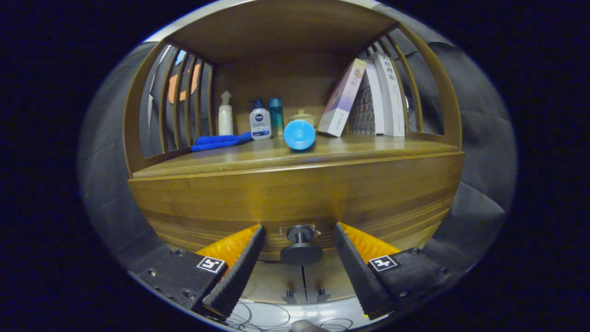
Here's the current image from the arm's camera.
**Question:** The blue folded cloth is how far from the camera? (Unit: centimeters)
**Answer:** 31

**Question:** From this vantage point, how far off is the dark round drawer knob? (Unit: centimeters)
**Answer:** 10

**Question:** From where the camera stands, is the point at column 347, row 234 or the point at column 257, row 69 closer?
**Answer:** point at column 347, row 234

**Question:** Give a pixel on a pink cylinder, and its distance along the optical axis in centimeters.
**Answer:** no pink cylinder visible

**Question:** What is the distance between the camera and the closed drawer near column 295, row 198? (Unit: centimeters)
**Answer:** 13

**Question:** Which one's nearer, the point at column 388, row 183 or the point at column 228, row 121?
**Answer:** point at column 388, row 183

